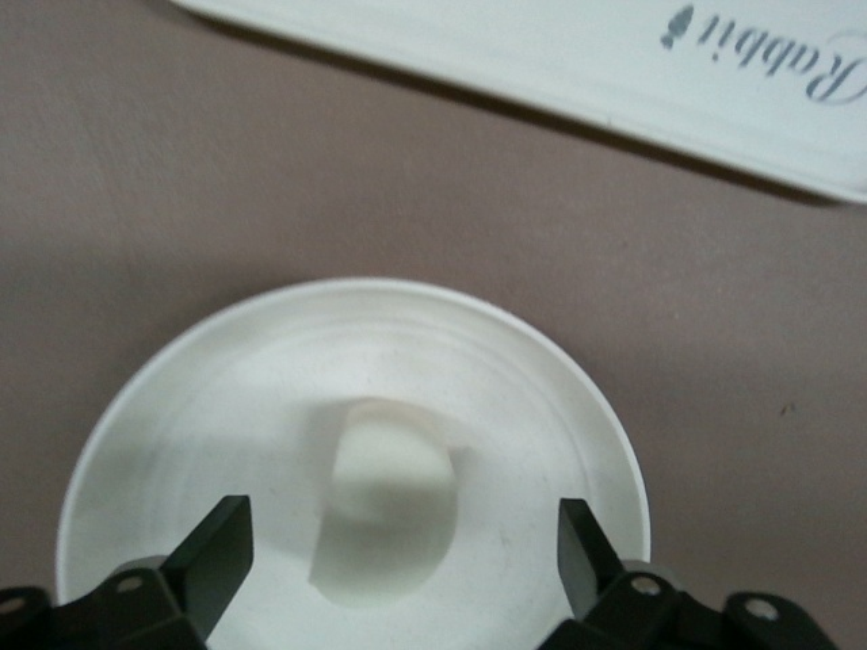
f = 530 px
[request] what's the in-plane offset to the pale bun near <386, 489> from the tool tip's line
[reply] left by 0.8 centimeters / up by 0.4 centimeters
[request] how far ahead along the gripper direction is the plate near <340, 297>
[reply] 0.9 centimeters
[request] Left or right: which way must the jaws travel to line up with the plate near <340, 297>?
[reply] left
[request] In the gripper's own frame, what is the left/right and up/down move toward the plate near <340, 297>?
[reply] left by 2.1 centimeters / up by 7.2 centimeters
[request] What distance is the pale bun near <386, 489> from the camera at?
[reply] 18.6 centimeters
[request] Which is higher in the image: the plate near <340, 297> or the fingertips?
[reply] the plate near <340, 297>
